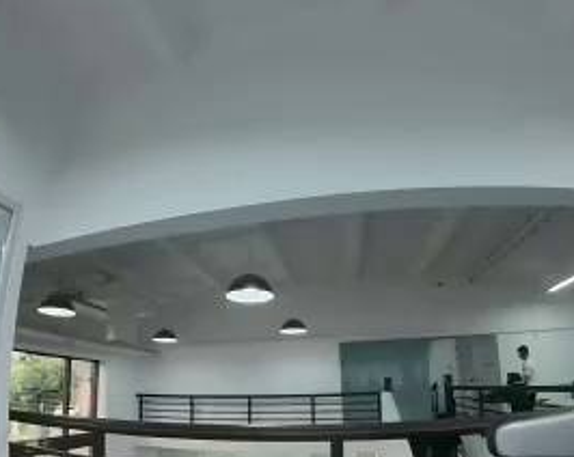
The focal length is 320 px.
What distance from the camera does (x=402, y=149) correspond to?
1829 mm

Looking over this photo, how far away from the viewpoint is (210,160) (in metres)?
2.03

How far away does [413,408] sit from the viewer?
6.05 m

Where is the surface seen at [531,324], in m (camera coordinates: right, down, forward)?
(5.781, 1.923, 6.367)

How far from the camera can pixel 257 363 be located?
22.514 feet

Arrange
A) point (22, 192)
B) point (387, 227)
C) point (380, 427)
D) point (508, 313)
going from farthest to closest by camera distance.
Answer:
point (508, 313)
point (387, 227)
point (22, 192)
point (380, 427)

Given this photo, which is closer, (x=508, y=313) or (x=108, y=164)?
(x=108, y=164)

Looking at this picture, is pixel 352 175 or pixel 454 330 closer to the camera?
pixel 352 175

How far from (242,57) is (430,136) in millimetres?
1501

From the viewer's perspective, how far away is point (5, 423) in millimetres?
1407

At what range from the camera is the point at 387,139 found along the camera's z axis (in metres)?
1.88

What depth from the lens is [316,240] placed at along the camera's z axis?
5538mm

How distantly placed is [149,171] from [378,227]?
3.87 m

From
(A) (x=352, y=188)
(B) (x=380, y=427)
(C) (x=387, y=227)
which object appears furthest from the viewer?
(C) (x=387, y=227)

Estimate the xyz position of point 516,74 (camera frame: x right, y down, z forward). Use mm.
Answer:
(1552, -1152, 2013)

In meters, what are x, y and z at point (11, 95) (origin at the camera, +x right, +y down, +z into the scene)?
(-1.939, -1.087, 1.976)

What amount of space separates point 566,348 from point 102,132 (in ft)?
30.99

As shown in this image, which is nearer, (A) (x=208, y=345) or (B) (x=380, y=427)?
(B) (x=380, y=427)

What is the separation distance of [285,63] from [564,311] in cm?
834.2

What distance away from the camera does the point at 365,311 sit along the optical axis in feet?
22.95

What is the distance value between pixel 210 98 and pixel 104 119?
928 millimetres

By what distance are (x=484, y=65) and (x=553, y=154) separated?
0.79 meters

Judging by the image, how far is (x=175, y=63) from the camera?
2565 mm
